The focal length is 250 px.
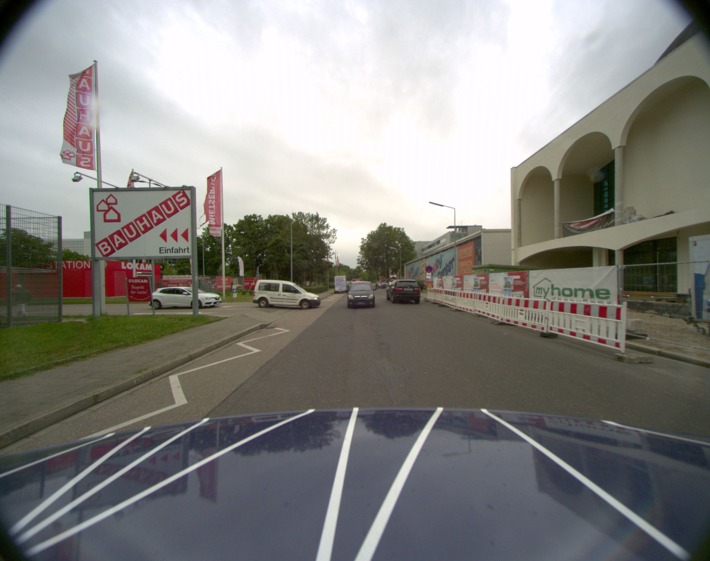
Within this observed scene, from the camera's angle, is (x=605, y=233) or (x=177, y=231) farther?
(x=605, y=233)

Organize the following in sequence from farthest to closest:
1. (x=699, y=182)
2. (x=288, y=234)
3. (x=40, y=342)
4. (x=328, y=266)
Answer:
(x=328, y=266)
(x=288, y=234)
(x=699, y=182)
(x=40, y=342)

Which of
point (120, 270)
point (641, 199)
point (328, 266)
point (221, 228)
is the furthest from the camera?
point (328, 266)

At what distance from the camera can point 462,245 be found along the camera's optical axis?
3571cm

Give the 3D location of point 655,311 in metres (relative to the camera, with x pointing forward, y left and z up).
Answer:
(10.03, -12.03, -1.14)

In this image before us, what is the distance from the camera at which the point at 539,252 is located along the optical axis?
19.8 meters

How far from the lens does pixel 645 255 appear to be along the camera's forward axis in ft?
46.0

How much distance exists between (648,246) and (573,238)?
146 inches

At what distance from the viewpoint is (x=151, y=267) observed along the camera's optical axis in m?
28.1

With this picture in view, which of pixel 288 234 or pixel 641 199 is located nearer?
pixel 641 199

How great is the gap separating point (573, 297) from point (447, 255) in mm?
33477

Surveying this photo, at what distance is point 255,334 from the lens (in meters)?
9.06

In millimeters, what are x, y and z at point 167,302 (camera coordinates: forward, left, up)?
(15977, 12111, -1198)

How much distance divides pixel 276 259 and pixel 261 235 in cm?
3290

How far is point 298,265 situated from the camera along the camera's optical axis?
162 ft

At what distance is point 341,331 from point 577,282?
784 centimetres

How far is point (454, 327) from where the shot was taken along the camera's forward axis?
29.8 ft

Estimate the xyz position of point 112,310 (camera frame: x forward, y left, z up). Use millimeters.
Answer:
(16852, 16448, -1835)

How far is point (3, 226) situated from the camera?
31.0ft

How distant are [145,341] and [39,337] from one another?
3.20m

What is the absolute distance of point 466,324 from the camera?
9828mm

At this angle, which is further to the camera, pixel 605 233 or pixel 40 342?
pixel 605 233

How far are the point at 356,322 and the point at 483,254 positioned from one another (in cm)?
2354
